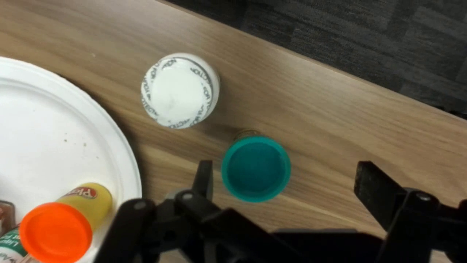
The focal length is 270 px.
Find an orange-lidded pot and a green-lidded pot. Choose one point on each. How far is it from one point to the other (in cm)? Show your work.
Orange-lidded pot: pixel (59, 225), depth ≈ 20.1 cm
Green-lidded pot: pixel (255, 169), depth ≈ 19.9 cm
Difference in the image plane ≈ 15.3 cm
Depth difference = 20.1 - 19.9 = 0.2 cm
Straight-line distance = √(difference in the image plane² + depth difference²) = √(15.3² + 0.2²) = 15.3 cm
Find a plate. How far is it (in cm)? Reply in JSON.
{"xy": [65, 149], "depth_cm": 24.0}
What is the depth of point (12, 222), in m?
0.253
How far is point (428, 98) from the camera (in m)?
1.406
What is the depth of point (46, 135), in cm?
23.6
